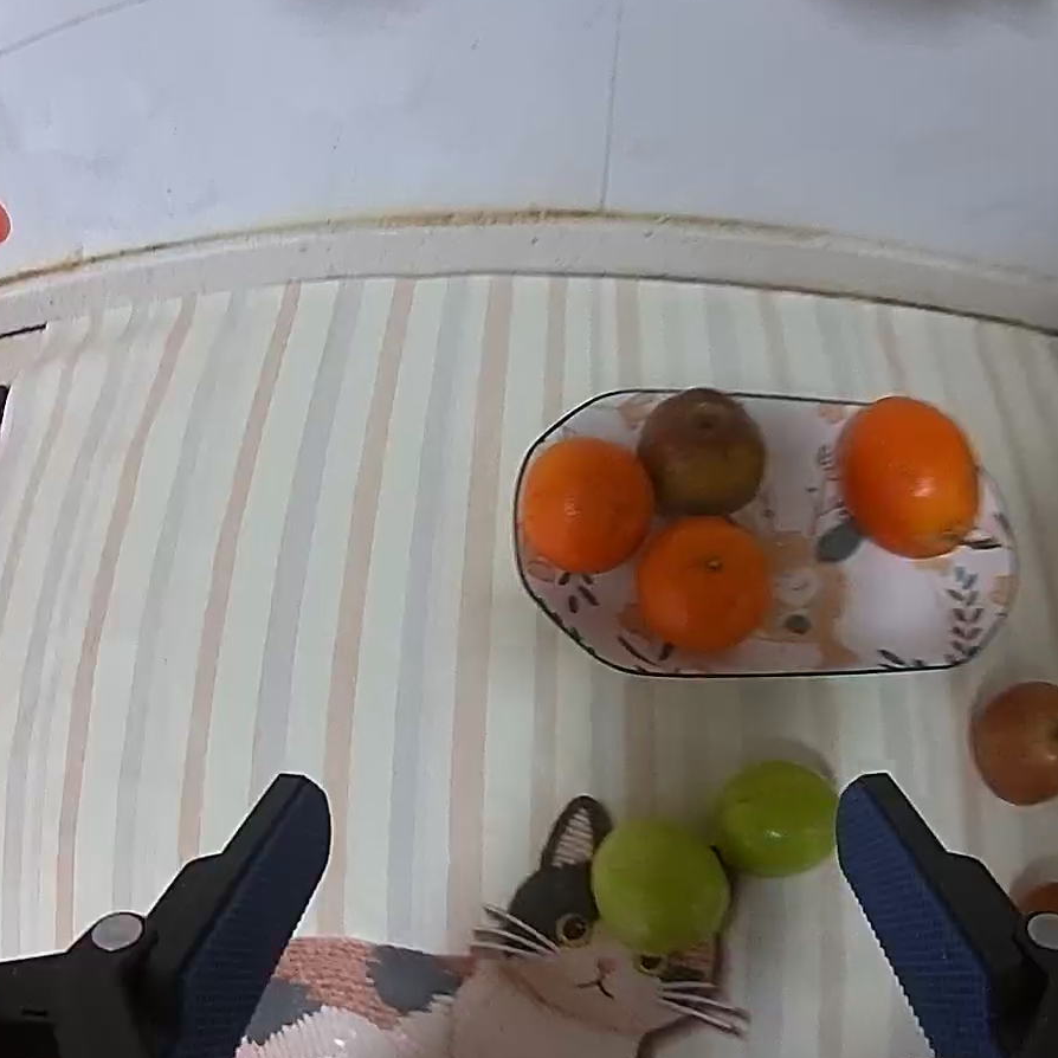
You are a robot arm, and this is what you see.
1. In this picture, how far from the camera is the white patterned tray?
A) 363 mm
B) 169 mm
A)
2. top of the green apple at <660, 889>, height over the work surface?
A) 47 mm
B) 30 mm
A)
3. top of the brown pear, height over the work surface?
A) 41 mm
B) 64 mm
B)
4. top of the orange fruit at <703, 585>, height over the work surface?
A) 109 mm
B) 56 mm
B)
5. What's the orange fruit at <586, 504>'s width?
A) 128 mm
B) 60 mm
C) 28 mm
B)
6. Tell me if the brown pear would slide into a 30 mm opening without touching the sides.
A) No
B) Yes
A)
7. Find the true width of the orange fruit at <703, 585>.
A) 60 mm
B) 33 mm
A)
